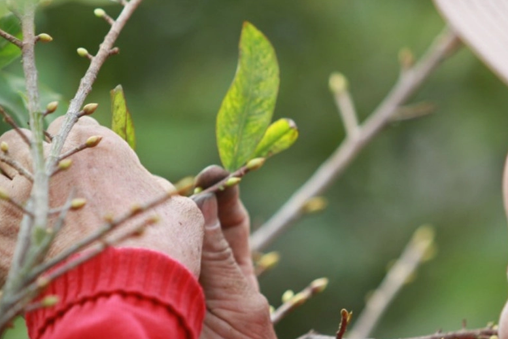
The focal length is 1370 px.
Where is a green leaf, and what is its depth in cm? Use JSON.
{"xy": [248, 99], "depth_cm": 71.8}
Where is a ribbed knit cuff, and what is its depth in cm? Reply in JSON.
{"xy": [125, 281], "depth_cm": 60.1}
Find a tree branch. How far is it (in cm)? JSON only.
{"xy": [356, 141], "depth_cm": 98.3}
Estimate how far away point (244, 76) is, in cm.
71.6
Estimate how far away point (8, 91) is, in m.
0.775
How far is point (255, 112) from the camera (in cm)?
71.9
